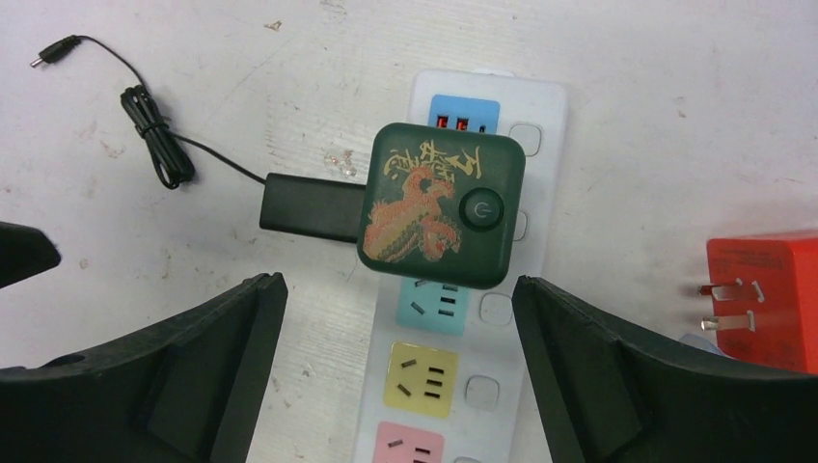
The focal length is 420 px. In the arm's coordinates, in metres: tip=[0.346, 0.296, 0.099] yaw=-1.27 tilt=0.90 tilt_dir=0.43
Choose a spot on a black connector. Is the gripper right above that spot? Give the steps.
Black connector: pixel (311, 206)
Spot straight below the gripper: (398, 281)
Offset right in the picture ≈ -0.041 m
Offset up in the picture ≈ 0.029 m
Picture right, in the arm's axes = (cos(yaw), sin(yaw)) = (cos(-1.27), sin(-1.27)) = (0.296, -0.955)
Picture up, in the arm's axes = (-sin(yaw), cos(yaw)) = (0.955, 0.296)
Move = offset right × picture right + offset up × picture up = -0.041 × (0.296, -0.955) + 0.029 × (0.955, 0.296) = (0.016, 0.048) m
Goal = tip + move = (0.346, 0.296) + (0.016, 0.048) = (0.362, 0.344) m
Length of the move = √(0.016² + 0.048²) = 0.051 m
Lined up (within 0.02 m)? 0.051 ≥ 0.02, so no
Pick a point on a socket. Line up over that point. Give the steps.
Socket: pixel (550, 116)
Spot straight below the gripper: (398, 281)
Offset right in the picture ≈ 0.064 m
Offset up in the picture ≈ 0.074 m
Picture right, in the arm's axes = (cos(yaw), sin(yaw)) = (cos(-1.27), sin(-1.27)) = (0.296, -0.955)
Picture up, in the arm's axes = (-sin(yaw), cos(yaw)) = (0.955, 0.296)
Move = offset right × picture right + offset up × picture up = 0.064 × (0.296, -0.955) + 0.074 × (0.955, 0.296) = (0.090, -0.039) m
Goal = tip + move = (0.346, 0.296) + (0.090, -0.039) = (0.436, 0.257) m
Length of the move = √(0.090² + (-0.039)²) = 0.098 m
Lined up already (within 0.02 m)? 0.098 ≥ 0.02, so no
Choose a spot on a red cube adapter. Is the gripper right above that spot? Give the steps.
Red cube adapter: pixel (762, 289)
Spot straight below the gripper: (398, 281)
Offset right in the picture ≈ 0.151 m
Offset up in the picture ≈ -0.007 m
Picture right, in the arm's axes = (cos(yaw), sin(yaw)) = (cos(-1.27), sin(-1.27)) = (0.296, -0.955)
Picture up, in the arm's axes = (-sin(yaw), cos(yaw)) = (0.955, 0.296)
Move = offset right × picture right + offset up × picture up = 0.151 × (0.296, -0.955) + (-0.007) × (0.955, 0.296) = (0.038, -0.146) m
Goal = tip + move = (0.346, 0.296) + (0.038, -0.146) = (0.384, 0.150) m
Length of the move = √(0.038² + (-0.146)²) = 0.151 m
Lined up (within 0.02 m)? 0.151 ≥ 0.02, so no
